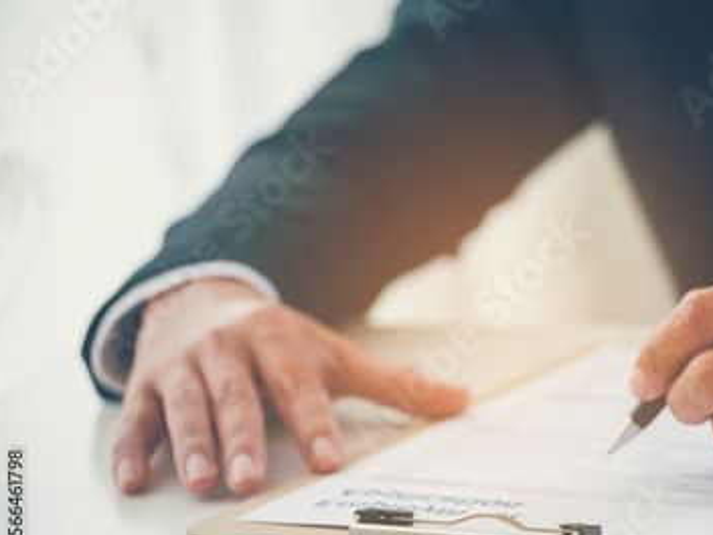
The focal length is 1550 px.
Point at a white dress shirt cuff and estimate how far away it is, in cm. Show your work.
Pixel: (144, 294)
Opposite edges: (92, 353), (244, 264)
Apparent size = sqrt((244 - 92)^2 + (353 - 264)^2) = 176 px
Real size: about 8.5 cm
Depth = focal length * real size / apparent size = 1550 * 8.5 / 176 = 74.9 cm
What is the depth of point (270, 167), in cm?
84.3
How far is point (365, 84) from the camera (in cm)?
91.9
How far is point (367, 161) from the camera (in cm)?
90.4
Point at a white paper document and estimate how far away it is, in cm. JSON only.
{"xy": [570, 469], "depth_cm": 61.5}
